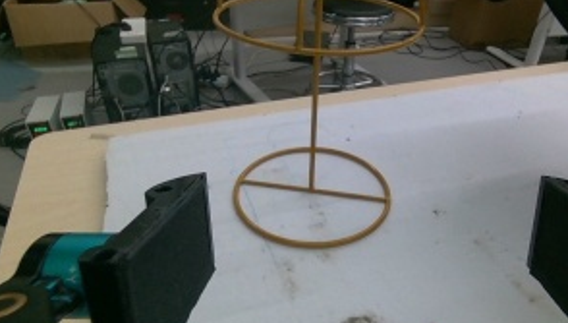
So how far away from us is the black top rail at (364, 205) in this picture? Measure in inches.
Not found

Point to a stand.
(313, 128)

